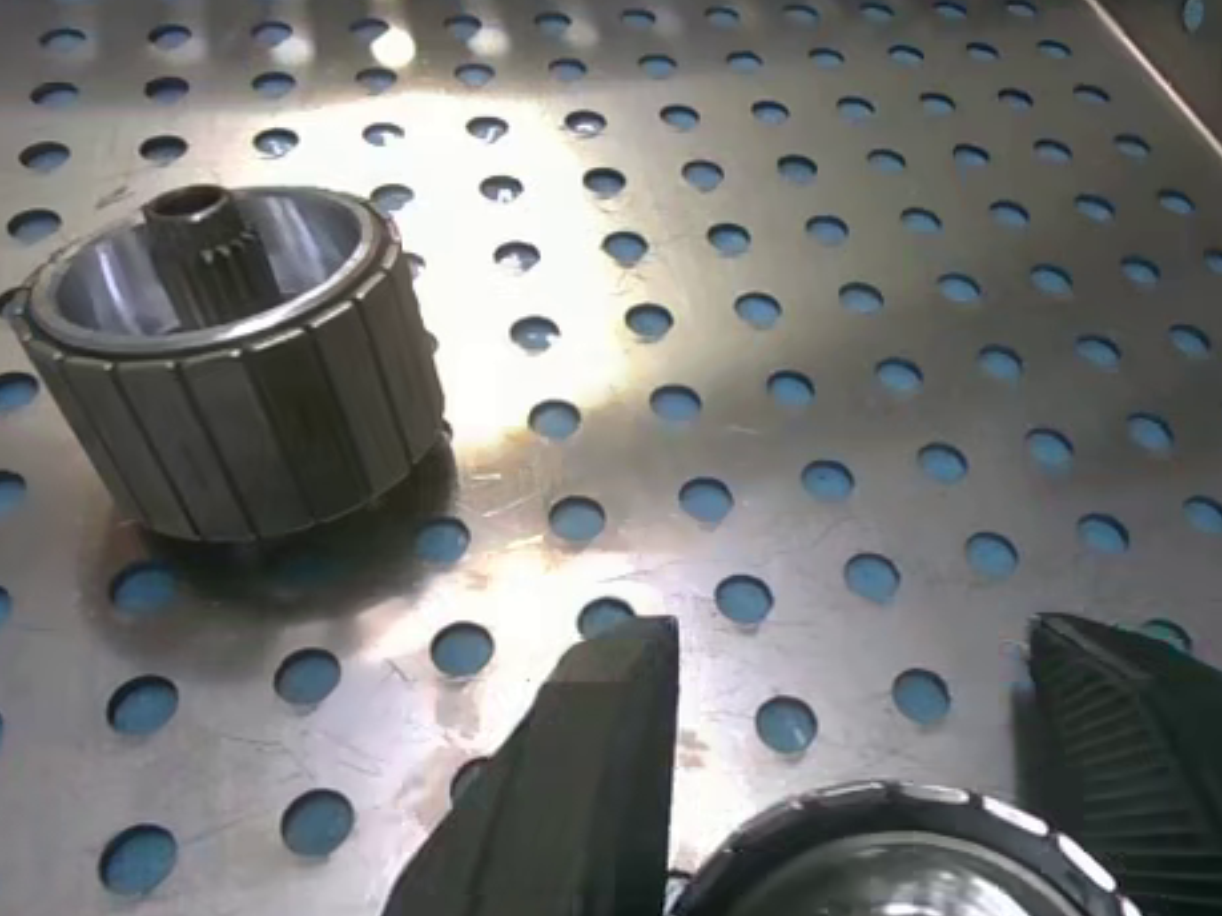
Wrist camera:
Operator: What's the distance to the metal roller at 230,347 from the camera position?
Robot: Around 98 mm.
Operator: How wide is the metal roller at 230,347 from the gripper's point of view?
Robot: About 37 mm.
